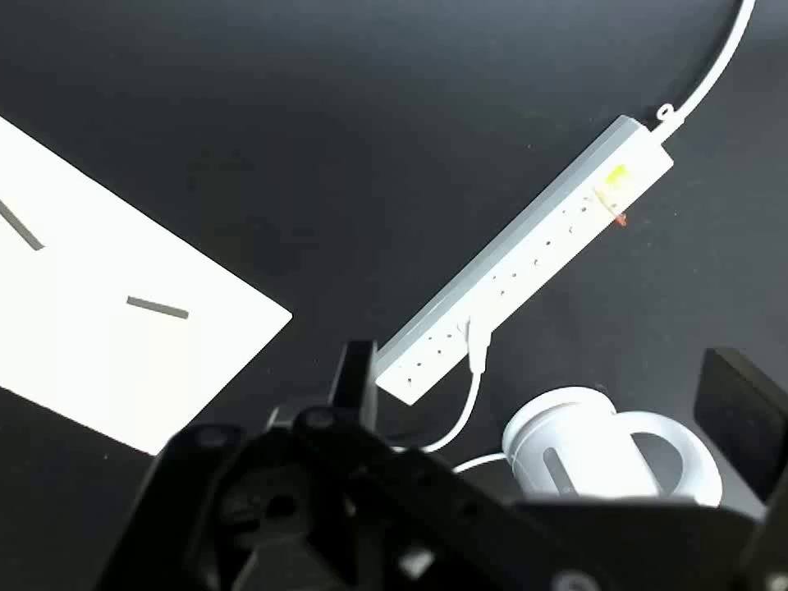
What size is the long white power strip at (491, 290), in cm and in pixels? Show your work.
Physical span ≈ 33.8 cm
Endpoints: (388, 392), (653, 133)
Span in pixels = √((653 − 388)² + (392 − 133)²) = 371 px
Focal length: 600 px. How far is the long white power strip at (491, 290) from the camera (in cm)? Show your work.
Distance from the camera = focal length × physical span ÷ span in pixels = 600 × 33.8 ÷ 371 = 54.7 cm
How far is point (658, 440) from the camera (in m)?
0.754
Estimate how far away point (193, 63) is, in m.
0.440
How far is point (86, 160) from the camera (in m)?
0.461
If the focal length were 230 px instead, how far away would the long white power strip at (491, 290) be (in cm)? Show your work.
Distance from the camera = focal length × physical span ÷ span in pixels = 230 × 33.8 ÷ 371 = 21.0 cm
